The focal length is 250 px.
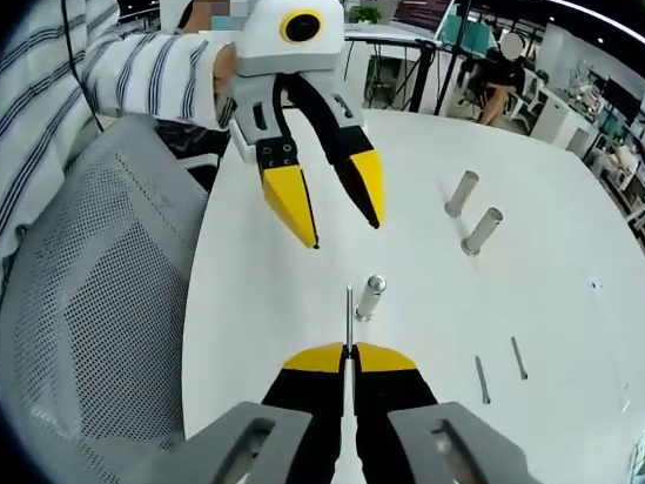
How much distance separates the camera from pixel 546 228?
296 millimetres

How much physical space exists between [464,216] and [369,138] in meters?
0.21

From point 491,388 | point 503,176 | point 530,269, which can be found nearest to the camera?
point 491,388

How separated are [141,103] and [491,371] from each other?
446mm

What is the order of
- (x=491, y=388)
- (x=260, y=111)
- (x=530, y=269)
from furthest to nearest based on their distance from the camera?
(x=530, y=269) > (x=491, y=388) > (x=260, y=111)

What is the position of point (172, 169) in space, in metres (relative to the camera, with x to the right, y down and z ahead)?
(-0.186, -0.087, 0.257)

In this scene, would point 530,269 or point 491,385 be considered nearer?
point 491,385

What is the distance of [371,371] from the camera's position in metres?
0.09

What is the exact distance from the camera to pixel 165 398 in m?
0.17

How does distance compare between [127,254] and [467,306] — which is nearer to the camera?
[127,254]

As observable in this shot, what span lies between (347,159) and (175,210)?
0.22 m

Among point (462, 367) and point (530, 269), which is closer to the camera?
point (462, 367)

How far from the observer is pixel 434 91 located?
1.54m

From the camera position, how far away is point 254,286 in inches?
9.14

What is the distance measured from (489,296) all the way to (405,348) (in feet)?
0.39

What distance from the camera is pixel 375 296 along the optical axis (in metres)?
0.17

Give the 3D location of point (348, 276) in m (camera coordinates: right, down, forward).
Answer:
(0.025, 0.034, 0.242)

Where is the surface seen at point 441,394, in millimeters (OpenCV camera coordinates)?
(101, 134, 170)

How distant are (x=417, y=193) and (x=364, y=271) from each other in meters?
0.15

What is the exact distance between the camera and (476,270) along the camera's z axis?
0.811 feet

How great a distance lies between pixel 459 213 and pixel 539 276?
0.497ft

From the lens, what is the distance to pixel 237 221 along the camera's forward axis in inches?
11.05

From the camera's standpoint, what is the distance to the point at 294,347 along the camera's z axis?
19.9 centimetres
